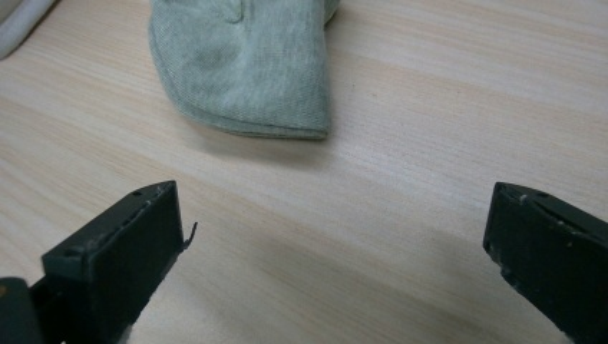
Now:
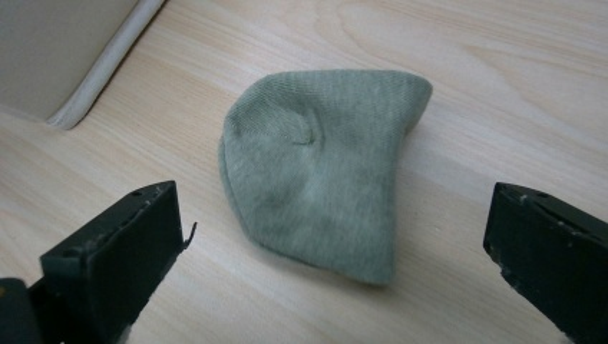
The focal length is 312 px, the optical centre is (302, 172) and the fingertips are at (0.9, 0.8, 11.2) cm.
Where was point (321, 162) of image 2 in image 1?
[252, 32]
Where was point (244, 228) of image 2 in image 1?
[171, 90]
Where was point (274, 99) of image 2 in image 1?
out of view
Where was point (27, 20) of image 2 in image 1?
out of view
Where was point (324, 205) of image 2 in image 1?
[255, 62]
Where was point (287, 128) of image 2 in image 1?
[219, 6]
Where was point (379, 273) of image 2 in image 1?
[312, 116]
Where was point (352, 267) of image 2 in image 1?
[283, 112]
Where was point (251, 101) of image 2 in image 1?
out of view
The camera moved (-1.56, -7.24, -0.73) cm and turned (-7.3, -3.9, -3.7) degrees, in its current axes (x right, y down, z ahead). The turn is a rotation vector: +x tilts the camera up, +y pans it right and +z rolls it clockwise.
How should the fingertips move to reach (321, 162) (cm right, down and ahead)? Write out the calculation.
In image 1: (252, 32)
Lens distortion: small
With the camera's turn undone = (252, 32) rotated by (7.3, 3.9, 3.7) degrees = (282, -20)
Parallax in y = -20 - 162 = -182 px
Pixels from centre = -20 - 172 = -192 px
Depth = (focal length * move down - pixels from centre * move ahead) / parallax = (312 * (-7.24) - (-192) * (-0.73)) / (-182) = (-2258.88 - 140.16) / (-182) = -2399.04 / (-182) = 13.2 cm
Right of the camera = (x - centre x) * depth / focal length = (321 - 302) * 13.2 / 312 = 0.8 cm
Down from the camera = (y - centre y) * depth / focal length = (162 - 172) * 13.2 / 312 = -0.4 cm
From the fingertips = (right, down, depth) - fingertips = (0.8, -0.4, 13.2) - (0.9, 0.8, 11.2) = (-0.1, -1.2, 2.0) cm
Between the fingers? no
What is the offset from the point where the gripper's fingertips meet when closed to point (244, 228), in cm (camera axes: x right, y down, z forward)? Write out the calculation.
In image 1: (171, 90)
Lens distortion: small
With the camera's turn undone = (171, 90) rotated by (7.3, 3.9, 3.7) degrees = (197, 41)
Parallax in y = 41 - 228 = -187 px
Pixels from centre = 41 - 172 = -131 px
Depth = (focal length * move down - pixels from centre * move ahead) / parallax = (312 * (-7.24) - (-131) * (-0.73)) / (-187) = (-2258.88 - 95.63) / (-187) = -2354.51 / (-187) = 12.6 cm
Right of the camera = (x - centre x) * depth / focal length = (244 - 302) * 12.6 / 312 = -2.3 cm
Down from the camera = (y - centre y) * depth / focal length = (228 - 172) * 12.6 / 312 = 2.3 cm
From the fingertips = (right, down, depth) - fingertips = (-2.3, 2.3, 12.6) - (0.9, 0.8, 11.2) = (-3.2, 1.5, 1.4) cm
Between the fingers? no
